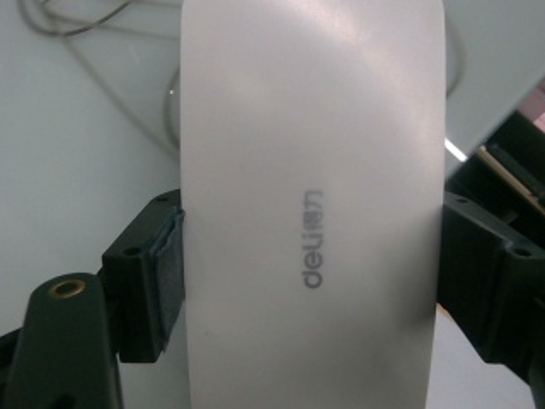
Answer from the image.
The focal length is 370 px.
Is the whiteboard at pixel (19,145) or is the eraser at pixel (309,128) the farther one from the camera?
The whiteboard.
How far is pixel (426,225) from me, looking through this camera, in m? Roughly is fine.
0.09 m.
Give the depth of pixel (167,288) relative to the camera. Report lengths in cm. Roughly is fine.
8 cm.
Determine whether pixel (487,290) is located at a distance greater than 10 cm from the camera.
No.
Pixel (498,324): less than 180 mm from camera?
Yes.
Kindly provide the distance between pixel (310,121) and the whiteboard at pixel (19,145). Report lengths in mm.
108 mm.
